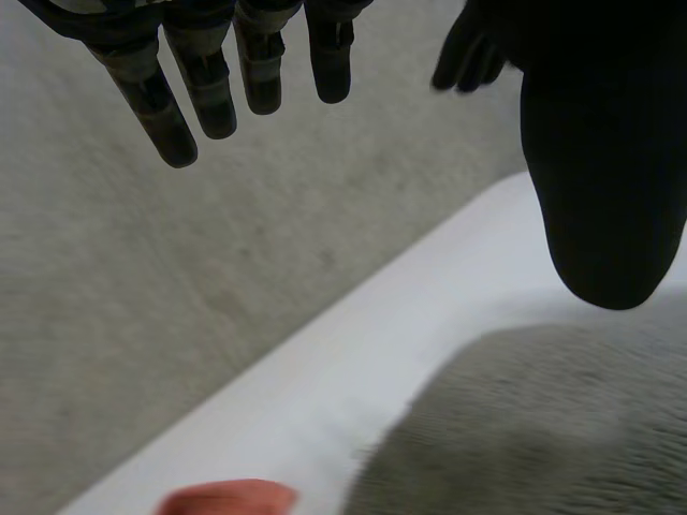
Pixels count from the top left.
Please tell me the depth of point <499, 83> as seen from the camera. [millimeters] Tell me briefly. Point <499, 83> sits 910 millimeters from the camera.
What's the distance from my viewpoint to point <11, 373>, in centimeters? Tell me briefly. Point <11, 373> has a depth from the camera of 50.8 centimeters.
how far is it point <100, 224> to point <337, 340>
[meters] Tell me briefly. The segment joining point <100, 224> and point <337, 340> has a length of 0.351 meters.
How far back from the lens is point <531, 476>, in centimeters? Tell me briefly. Point <531, 476> lies at roughly 21.8 centimeters from the camera.
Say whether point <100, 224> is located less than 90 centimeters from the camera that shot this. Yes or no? yes
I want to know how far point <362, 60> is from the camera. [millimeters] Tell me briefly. Point <362, 60> sits 755 millimeters from the camera.
